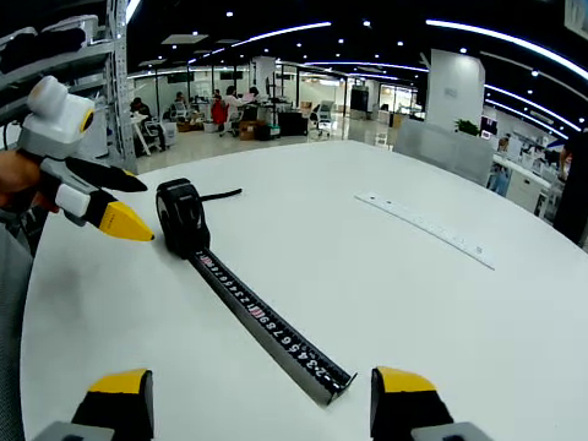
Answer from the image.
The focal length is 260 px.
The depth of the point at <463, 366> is 17.9 cm.
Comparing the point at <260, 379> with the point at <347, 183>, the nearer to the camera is the point at <260, 379>.
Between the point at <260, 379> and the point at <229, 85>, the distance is 678.2 cm.
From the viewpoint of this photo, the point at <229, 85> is 574.4 cm away.
